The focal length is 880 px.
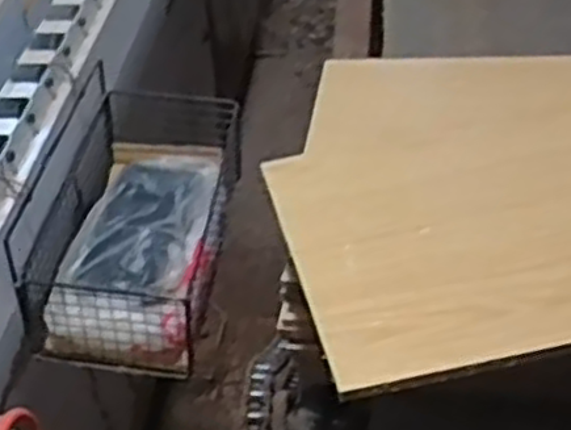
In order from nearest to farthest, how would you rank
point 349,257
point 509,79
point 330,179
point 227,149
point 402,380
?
1. point 402,380
2. point 349,257
3. point 330,179
4. point 509,79
5. point 227,149

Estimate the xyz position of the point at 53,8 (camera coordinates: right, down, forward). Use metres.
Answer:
(-0.214, -0.189, 0.807)

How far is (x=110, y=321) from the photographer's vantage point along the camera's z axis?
2.195 feet

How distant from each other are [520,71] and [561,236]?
0.762ft

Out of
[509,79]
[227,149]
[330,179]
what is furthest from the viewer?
[227,149]

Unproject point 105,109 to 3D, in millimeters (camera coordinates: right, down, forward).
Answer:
(-173, -101, 843)

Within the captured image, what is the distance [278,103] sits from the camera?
235.3 centimetres

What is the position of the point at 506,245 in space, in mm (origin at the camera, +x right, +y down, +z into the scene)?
(146, 21, 604)

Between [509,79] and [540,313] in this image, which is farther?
[509,79]

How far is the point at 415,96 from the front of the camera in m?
0.772

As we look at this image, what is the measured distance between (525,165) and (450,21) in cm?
66.7

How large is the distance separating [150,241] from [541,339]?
1.112 ft

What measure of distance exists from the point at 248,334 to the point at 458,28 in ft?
2.606

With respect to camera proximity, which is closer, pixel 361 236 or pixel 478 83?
pixel 361 236

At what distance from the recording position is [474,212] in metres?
0.637

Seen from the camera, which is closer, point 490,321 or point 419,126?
point 490,321

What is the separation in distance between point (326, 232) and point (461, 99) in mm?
216

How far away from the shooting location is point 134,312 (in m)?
0.661

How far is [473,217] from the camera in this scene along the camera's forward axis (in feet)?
2.075

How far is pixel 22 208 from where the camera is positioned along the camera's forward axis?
0.661m

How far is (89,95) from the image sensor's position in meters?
0.807

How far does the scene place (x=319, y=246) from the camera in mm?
607

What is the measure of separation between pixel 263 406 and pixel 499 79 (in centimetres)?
34.8
